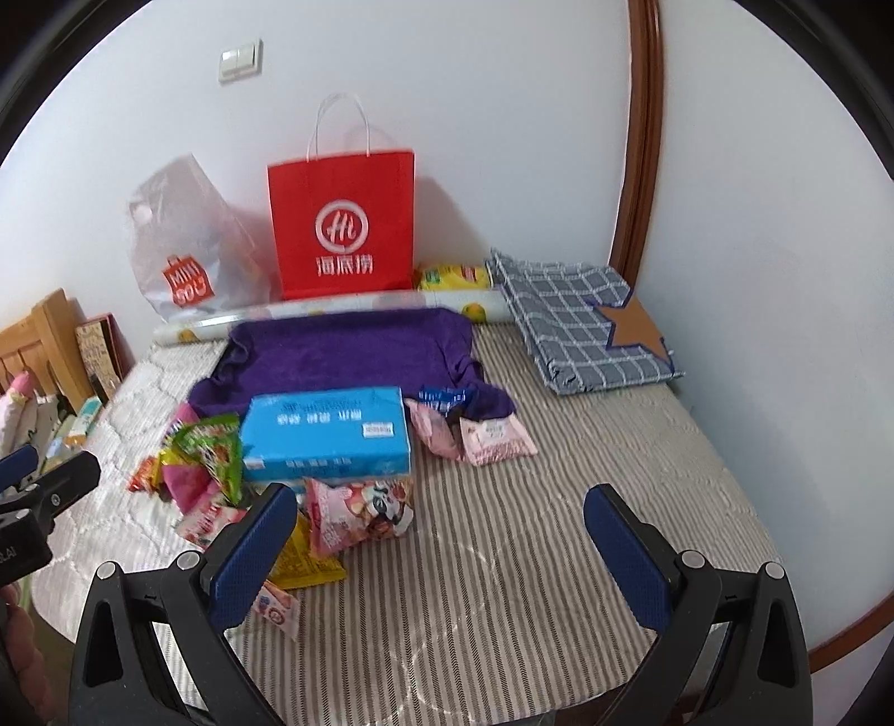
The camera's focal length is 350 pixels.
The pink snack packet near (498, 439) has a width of 45 mm.
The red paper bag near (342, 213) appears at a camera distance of 463 mm.
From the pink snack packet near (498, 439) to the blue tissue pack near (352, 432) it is 146 mm.
